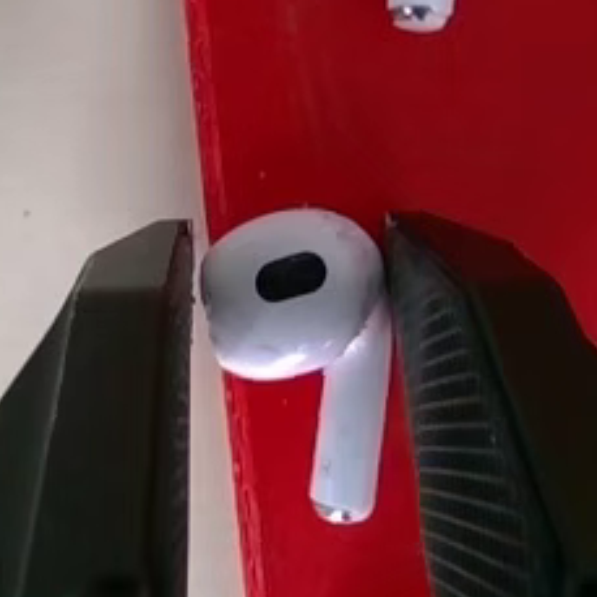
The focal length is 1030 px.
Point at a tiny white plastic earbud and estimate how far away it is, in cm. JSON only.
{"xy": [295, 282], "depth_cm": 9.5}
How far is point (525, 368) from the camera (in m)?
0.069
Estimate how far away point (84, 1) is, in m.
0.115
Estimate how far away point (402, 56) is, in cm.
11.0
